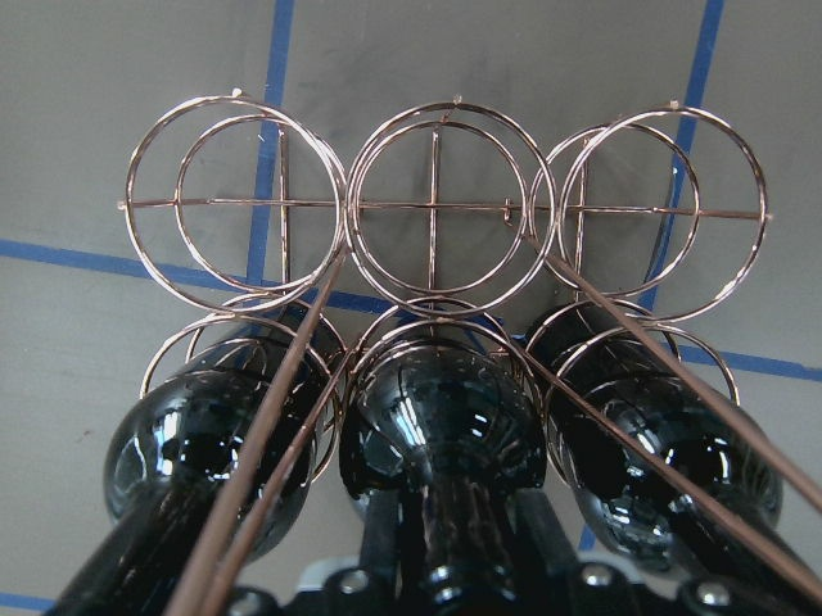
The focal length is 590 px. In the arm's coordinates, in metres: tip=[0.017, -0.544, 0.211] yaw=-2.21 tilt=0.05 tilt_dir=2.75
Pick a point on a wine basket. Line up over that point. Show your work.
Wine basket: at (436, 203)
Where the gripper would land: (430, 354)
Error right in the image ≈ 0.004 m
Error up in the image ≈ 0.093 m
Image right, in the arm's axes = (cos(yaw), sin(yaw)) = (cos(-2.21), sin(-2.21)) = (-0.597, -0.803)
Image up, in the arm's axes = (-sin(yaw), cos(yaw)) = (0.803, -0.597)
Move = error right × image right + error up × image up = 0.004 × (-0.597, -0.803) + 0.093 × (0.803, -0.597) = (0.072, -0.059) m
Target = tip + move = (0.017, -0.544) + (0.072, -0.059) = (0.089, -0.603) m
Distance to move = √(0.072² + (-0.059)²) = 0.093 m
Already lined up (within 0.02 m)? 0.093 ≥ 0.02, so no
